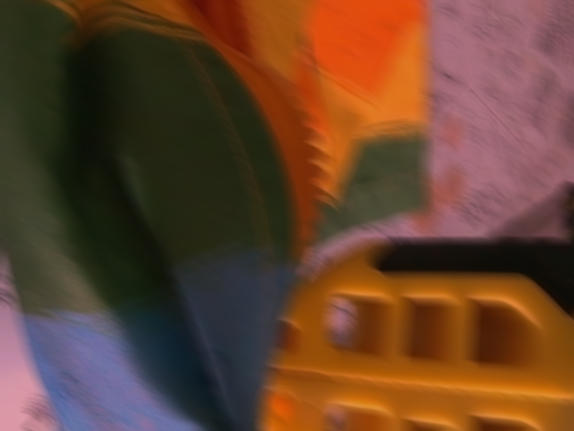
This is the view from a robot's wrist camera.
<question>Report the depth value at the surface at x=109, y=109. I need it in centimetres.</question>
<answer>Around 9.3 cm</answer>
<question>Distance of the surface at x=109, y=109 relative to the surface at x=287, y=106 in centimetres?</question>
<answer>Around 3.1 cm</answer>
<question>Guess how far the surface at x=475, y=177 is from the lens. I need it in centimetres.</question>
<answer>Around 45.0 cm</answer>
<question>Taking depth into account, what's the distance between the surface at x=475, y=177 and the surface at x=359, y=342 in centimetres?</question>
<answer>Around 36.8 cm</answer>
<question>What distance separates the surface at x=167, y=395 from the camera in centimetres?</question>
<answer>Around 9.3 cm</answer>
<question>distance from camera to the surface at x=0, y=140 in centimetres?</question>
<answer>Around 9.3 cm</answer>
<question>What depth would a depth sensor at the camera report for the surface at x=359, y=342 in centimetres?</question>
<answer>Around 10.8 cm</answer>
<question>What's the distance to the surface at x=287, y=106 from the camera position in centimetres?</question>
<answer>Around 10.4 cm</answer>
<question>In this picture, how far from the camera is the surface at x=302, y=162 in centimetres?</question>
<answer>Around 10.2 cm</answer>
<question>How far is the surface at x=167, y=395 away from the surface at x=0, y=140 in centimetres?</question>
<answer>Around 5.0 cm</answer>
